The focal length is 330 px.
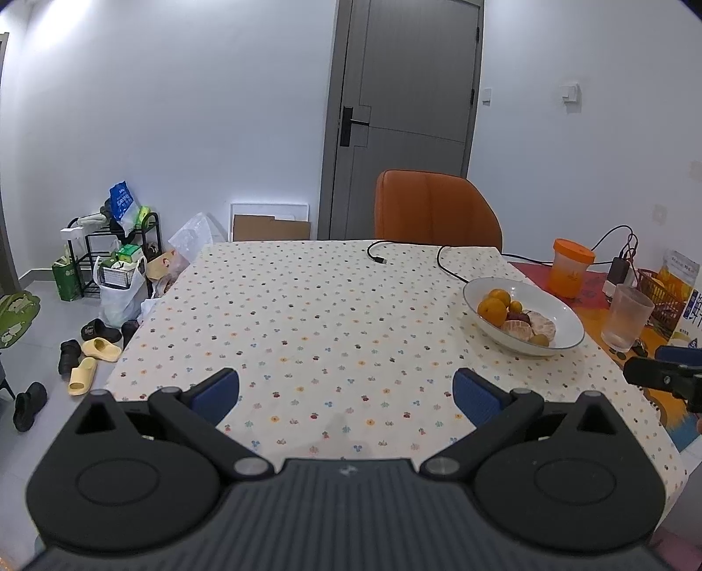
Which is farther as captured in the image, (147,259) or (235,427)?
(147,259)

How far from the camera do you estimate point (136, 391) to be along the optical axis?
27.8 centimetres

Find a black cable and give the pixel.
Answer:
(378, 259)

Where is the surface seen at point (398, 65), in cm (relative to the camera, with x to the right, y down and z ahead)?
(28.8, -129.3, 151.3)

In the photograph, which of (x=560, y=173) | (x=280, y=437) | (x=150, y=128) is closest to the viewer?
(x=280, y=437)

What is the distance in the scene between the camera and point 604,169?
32.61 inches

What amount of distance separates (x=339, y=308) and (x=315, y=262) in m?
0.167

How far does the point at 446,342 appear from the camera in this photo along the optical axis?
1.360 feet

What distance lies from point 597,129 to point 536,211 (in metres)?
0.507

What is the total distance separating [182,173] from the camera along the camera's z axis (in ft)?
5.399

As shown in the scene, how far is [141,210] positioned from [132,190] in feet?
0.572

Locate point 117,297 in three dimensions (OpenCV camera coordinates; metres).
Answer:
(-1.229, 0.019, 1.433)

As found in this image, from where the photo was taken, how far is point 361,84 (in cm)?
154.7

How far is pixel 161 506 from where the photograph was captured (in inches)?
1.66

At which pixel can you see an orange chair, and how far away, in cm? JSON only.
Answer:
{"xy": [434, 211], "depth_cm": 92.3}

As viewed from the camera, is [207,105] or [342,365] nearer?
[342,365]

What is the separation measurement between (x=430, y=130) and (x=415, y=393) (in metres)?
1.796

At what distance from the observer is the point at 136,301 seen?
152.7cm

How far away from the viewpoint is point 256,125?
1596 millimetres

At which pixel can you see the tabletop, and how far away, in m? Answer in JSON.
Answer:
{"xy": [306, 307], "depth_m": 0.465}
